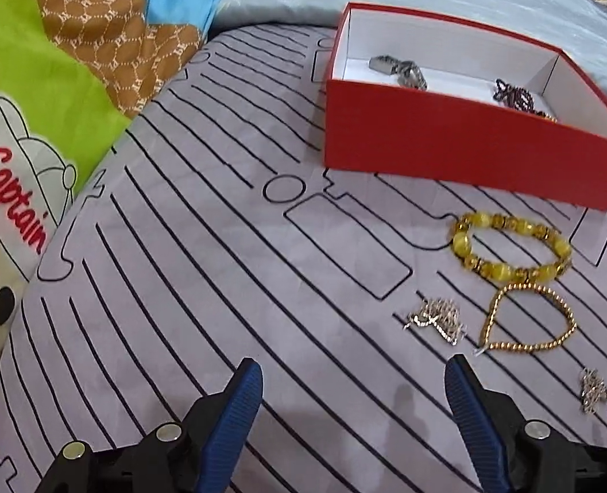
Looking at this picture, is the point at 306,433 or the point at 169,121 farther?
the point at 169,121

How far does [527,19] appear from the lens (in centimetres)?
39.4

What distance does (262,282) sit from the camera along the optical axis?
18.0 centimetres

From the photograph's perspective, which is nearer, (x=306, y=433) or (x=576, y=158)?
(x=306, y=433)

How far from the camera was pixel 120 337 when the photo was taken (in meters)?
0.16

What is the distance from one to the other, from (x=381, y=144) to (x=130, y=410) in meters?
0.20

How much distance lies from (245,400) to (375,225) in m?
0.13

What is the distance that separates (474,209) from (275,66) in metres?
0.23

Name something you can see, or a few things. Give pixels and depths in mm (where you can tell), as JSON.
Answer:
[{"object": "gold bead bracelet", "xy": [529, 320]}, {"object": "red box", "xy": [466, 142], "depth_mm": 187}, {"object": "yellow bead bracelet", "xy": [512, 245]}, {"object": "cartoon monkey quilt", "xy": [7, 124]}, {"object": "small silver chain", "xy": [435, 320]}]

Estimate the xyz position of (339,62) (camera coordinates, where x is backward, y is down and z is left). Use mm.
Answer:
(-230, -133, -22)

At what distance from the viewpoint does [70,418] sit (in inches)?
5.40

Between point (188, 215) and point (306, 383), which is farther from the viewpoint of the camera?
point (188, 215)

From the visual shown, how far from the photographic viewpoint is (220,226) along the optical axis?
0.20 meters

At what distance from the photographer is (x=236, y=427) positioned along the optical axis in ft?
0.29

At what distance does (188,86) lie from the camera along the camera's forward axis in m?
0.30

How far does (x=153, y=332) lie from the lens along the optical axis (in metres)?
0.17

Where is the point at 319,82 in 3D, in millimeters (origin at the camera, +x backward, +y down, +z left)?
(-292, -147, -10)

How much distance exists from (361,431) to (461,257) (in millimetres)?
110
